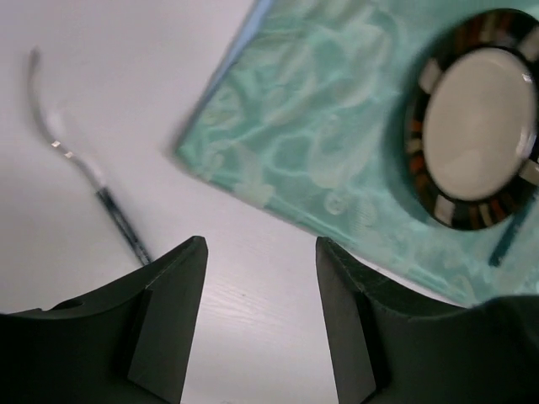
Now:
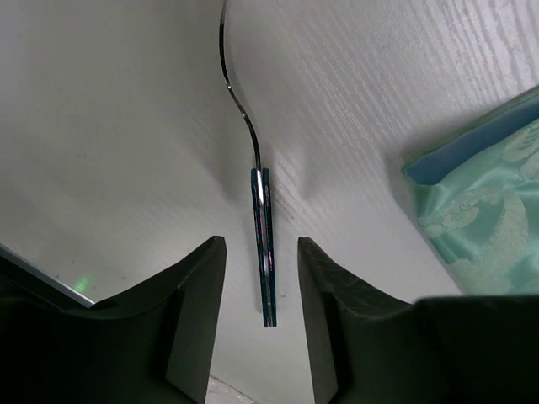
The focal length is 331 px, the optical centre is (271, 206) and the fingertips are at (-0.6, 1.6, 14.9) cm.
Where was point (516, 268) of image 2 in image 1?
[264, 175]
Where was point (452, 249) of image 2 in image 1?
[226, 181]
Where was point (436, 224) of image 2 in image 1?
[205, 170]
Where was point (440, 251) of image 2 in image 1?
[220, 184]
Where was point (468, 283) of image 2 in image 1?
[251, 197]
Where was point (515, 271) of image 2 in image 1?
[265, 176]
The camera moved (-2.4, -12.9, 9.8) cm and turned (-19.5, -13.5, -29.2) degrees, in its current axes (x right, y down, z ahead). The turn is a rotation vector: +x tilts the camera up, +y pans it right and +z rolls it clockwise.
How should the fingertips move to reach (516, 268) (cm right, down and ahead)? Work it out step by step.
Same point in image 1: (264, 175)
Lens distortion: small
With the camera's turn undone = (264, 175) rotated by (19.5, 13.5, 29.2) degrees = (393, 77)
Parallax in y = 77 − 268 = -191 px
Pixels from centre = 77 − 206 = -129 px
Depth = (focal length × move down − pixels from centre × move ahead) ÷ parallax = (331 × (-12.9) − (-129) × 9.8) ÷ (-191) = (-4269.9 − (-1264.2)) ÷ (-191) = -3005.7 ÷ (-191) = 15.7 cm
Right of the camera ≈ 11.8 cm
Down from the camera ≈ 3.0 cm
Offset = (right, down, depth) − fingertips = (11.8, 3.0, 15.7) − (-0.6, 1.6, 14.9) = (12.4, 1.4, 0.8) cm
If I closed now, would that point be between the fingertips? no
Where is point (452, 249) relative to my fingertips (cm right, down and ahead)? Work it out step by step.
Same point in image 1: (226, 181)
Lens distortion: small
With the camera's turn undone = (226, 181) rotated by (19.5, 13.5, 29.2) degrees = (351, 64)
Parallax in y = 64 − 249 = -185 px
Pixels from centre = 64 − 206 = -142 px
Depth = (focal length × move down − pixels from centre × move ahead) ÷ parallax = (331 × (-12.9) − (-142) × 9.8) ÷ (-185) = (-4269.9 − (-1391.6)) ÷ (-185) = -2878.3 ÷ (-185) = 15.6 cm
Right of the camera = (x − centre x) × depth ÷ focal length = (452 − 271) × 15.6 ÷ 331 = 8.5 cm
Down from the camera = (y − centre y) × depth ÷ focal length = (249 − 206) × 15.6 ÷ 331 = 2.0 cm
Offset = (right, down, depth) − fingertips = (8.5, 2.0, 15.6) − (-0.6, 1.6, 14.9) = (9.1, 0.4, 0.7) cm
If I closed now, would that point be between the fingertips? no
